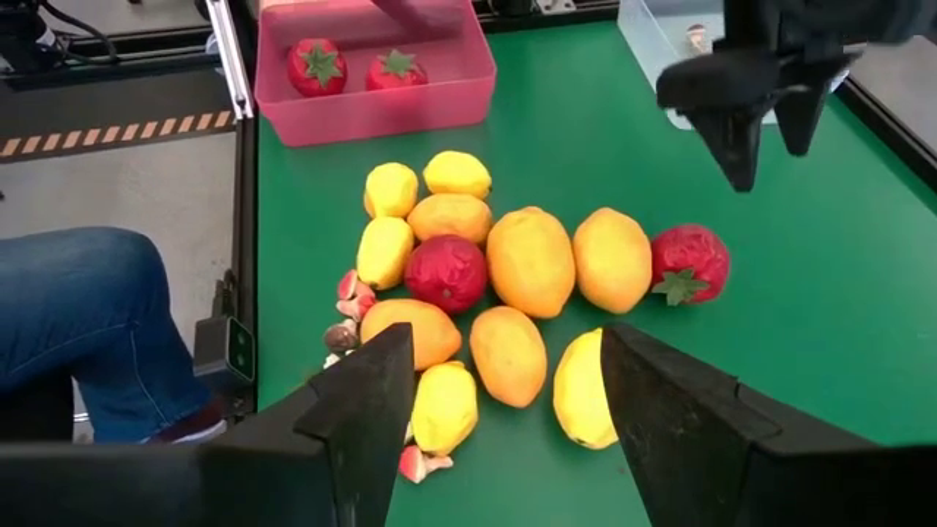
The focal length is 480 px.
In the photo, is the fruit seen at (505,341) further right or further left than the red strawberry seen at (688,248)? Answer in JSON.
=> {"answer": "left"}
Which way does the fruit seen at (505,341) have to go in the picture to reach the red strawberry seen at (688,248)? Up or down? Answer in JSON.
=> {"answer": "up"}
